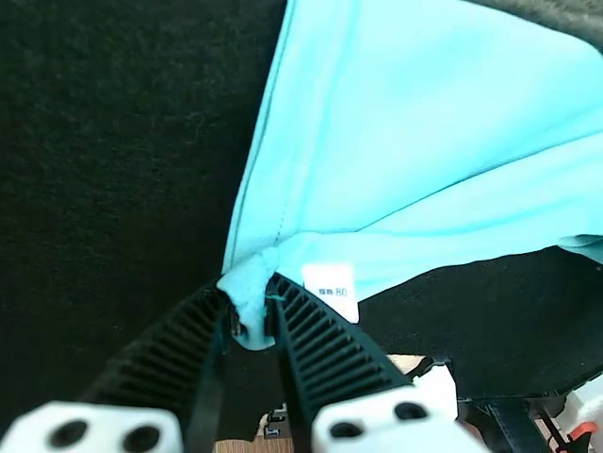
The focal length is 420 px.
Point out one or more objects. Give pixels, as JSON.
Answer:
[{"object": "small white sewn-in label", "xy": [332, 292]}]

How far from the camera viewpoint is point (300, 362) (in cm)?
9.5

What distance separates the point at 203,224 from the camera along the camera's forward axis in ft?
0.599

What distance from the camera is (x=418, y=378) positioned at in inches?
11.00

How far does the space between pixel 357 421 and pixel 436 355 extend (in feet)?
0.694

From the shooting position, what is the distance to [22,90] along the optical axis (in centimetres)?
13.9

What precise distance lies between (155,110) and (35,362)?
154 millimetres

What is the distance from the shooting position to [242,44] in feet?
0.457

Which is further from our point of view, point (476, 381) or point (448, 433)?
point (476, 381)

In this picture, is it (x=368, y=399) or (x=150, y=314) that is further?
(x=150, y=314)

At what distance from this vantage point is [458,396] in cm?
30.7

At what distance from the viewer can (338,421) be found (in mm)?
76

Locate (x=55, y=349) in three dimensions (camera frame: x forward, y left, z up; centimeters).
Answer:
(21.4, 12.3, -6.1)

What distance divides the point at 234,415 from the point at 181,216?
164 mm

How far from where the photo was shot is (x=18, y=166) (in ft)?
0.506

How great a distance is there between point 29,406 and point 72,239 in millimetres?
126

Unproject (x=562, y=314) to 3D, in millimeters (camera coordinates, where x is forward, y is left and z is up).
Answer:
(259, -158, -53)
